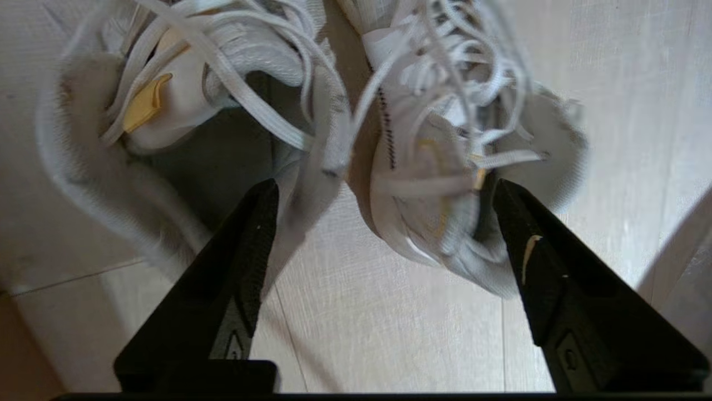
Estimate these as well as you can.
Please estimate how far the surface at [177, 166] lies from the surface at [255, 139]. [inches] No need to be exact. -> approximately 2 in
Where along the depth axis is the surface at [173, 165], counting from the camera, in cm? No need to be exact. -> approximately 20 cm
